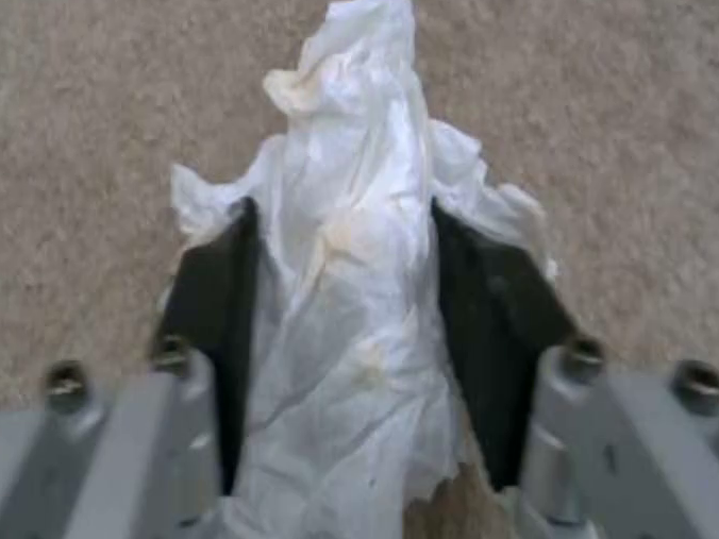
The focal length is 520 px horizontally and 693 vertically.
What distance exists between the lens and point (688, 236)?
13.8 cm

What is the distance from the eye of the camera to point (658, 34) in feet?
0.51

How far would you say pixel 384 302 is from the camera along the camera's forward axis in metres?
0.11

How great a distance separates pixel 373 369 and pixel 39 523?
0.204 feet

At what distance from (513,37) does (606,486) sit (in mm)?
104

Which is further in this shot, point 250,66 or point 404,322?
point 250,66

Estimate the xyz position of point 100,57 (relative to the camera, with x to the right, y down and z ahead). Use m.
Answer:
(-0.071, -0.044, 0.133)

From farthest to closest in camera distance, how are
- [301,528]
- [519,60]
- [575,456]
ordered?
[519,60] → [301,528] → [575,456]

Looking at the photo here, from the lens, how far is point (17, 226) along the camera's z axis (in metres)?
0.12

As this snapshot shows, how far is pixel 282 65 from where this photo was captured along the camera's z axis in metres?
0.14

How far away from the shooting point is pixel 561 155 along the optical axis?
0.459 ft

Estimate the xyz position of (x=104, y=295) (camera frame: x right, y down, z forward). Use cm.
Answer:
(-6.1, 0.5, 11.7)

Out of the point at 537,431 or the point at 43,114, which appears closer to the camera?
the point at 537,431

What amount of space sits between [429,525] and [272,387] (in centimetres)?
4.1

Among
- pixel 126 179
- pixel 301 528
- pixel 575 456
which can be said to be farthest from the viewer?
pixel 126 179

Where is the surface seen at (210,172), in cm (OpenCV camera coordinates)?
(-3.8, -1.9, 12.8)

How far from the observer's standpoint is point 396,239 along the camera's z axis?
113mm

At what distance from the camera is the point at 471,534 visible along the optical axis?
4.54 inches

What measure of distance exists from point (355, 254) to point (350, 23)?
0.138 feet

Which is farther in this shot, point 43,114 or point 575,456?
point 43,114

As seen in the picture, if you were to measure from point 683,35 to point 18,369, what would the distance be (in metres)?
0.19

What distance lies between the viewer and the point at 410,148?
11.8 cm

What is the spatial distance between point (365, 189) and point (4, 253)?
8.8cm
